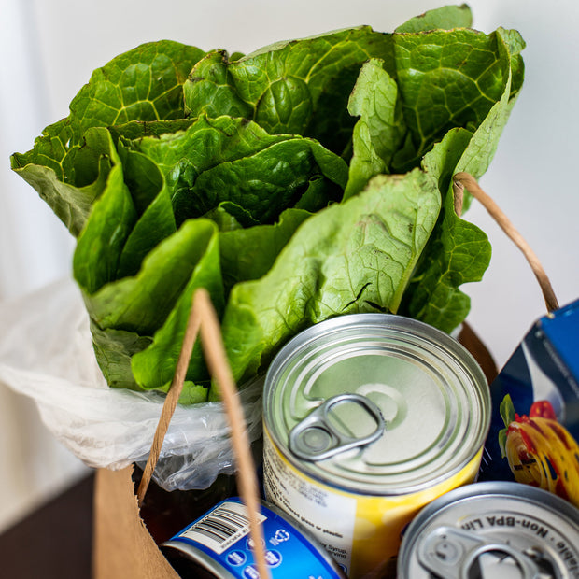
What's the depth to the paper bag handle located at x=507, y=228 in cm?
approximately 33.6 cm
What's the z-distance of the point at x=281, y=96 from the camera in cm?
approximately 38.9 cm
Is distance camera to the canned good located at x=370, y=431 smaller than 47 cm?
yes
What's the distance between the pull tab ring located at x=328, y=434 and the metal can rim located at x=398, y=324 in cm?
approximately 5.8 cm
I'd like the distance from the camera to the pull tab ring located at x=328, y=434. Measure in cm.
approximately 33.1 cm
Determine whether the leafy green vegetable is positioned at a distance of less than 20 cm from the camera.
no
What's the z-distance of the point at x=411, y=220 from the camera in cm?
approximately 34.9 cm
